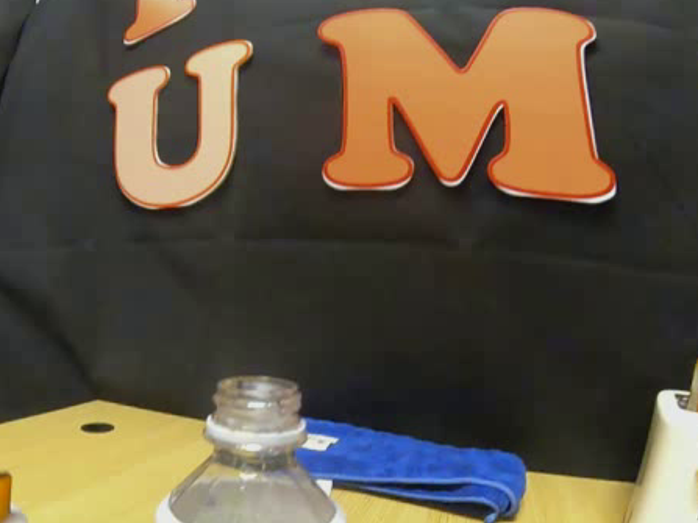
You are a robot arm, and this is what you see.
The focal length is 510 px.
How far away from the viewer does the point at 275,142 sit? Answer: 634 mm from the camera.
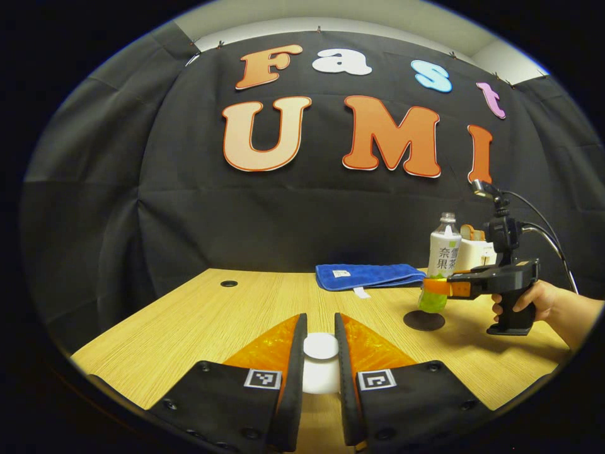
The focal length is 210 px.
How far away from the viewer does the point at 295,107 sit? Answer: 580 mm from the camera.
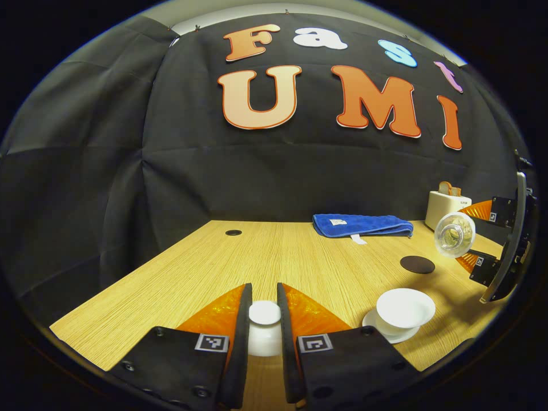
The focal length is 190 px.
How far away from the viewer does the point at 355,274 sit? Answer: 330 mm from the camera.
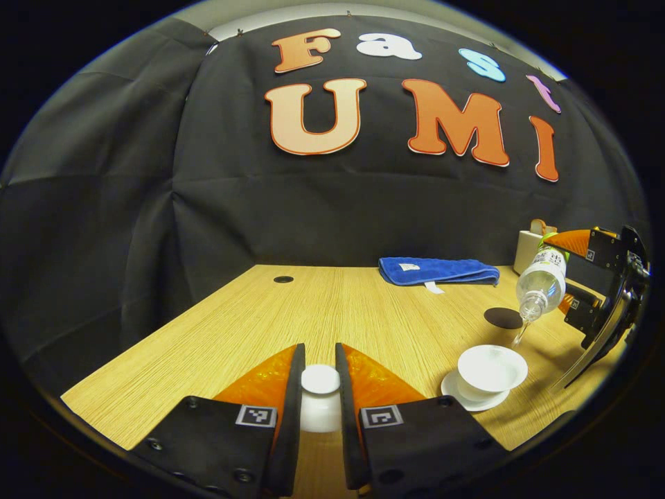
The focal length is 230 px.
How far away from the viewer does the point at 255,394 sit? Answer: 77 mm from the camera.
